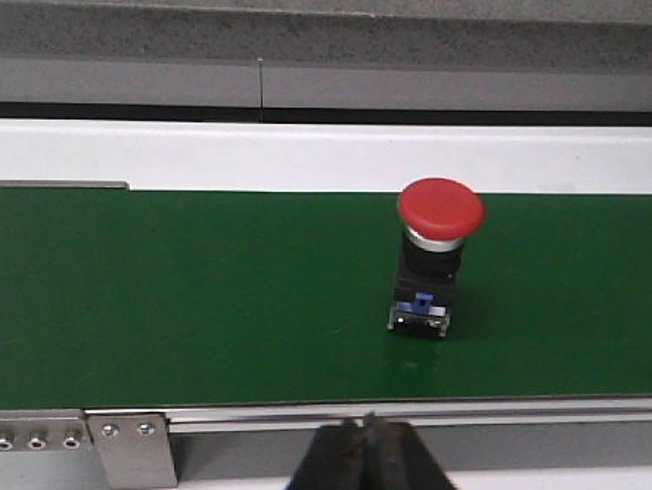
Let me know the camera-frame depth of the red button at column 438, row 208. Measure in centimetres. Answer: It's 31.1 cm away.
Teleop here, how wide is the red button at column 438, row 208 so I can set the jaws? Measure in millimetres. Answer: Looks like 37 mm.
